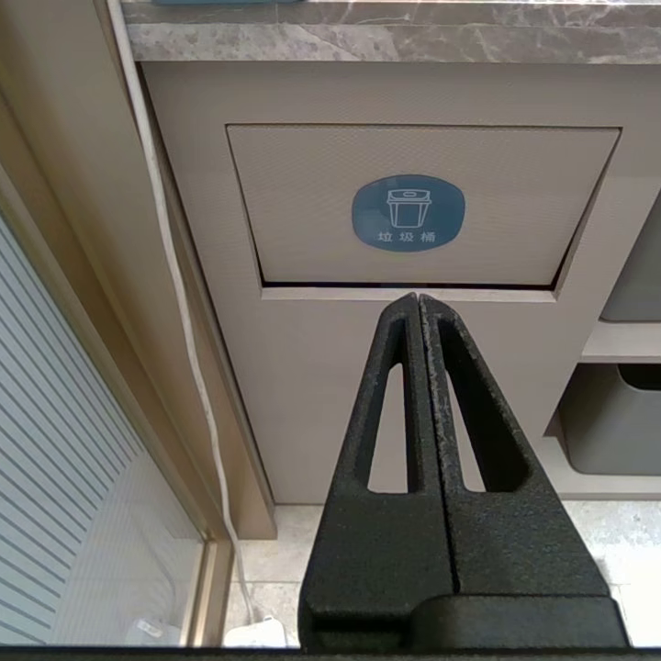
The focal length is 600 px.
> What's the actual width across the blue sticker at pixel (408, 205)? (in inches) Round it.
Roughly 4in
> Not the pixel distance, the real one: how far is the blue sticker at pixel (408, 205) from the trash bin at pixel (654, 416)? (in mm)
Roughly 565mm
